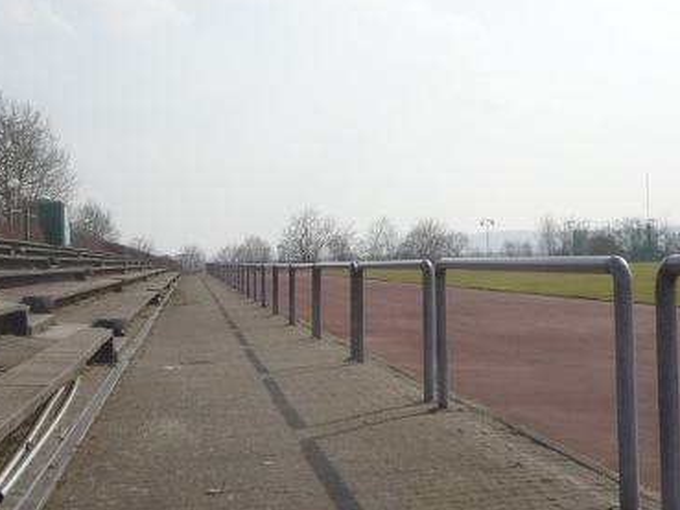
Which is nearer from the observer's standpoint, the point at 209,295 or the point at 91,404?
the point at 91,404

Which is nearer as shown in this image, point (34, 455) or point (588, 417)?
point (34, 455)

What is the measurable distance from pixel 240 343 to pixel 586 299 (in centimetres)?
763

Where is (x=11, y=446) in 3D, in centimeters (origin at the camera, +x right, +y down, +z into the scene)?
(-202, 119, 621)

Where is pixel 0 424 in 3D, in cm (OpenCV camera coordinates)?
(-198, 100, 588)

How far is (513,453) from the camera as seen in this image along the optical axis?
234 inches

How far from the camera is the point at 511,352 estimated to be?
12183 mm

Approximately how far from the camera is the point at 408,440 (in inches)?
252

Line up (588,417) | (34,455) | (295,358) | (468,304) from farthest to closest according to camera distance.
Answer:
(468,304), (295,358), (588,417), (34,455)

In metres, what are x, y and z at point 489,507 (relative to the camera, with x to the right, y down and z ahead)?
(0.65, 1.12, 4.75)

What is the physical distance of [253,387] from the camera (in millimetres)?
9307

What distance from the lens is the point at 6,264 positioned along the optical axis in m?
21.5

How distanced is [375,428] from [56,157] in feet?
180

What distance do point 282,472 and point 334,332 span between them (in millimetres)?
10689

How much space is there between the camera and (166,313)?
76.3ft

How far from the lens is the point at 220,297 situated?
33393 mm

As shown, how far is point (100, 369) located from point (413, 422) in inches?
189

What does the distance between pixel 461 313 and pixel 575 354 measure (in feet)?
29.0

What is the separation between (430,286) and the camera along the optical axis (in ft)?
26.6

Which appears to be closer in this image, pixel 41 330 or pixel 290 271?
pixel 41 330

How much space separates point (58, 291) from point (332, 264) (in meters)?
5.90

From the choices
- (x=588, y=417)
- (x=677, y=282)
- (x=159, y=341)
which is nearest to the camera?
(x=677, y=282)

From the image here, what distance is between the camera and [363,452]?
6074 mm
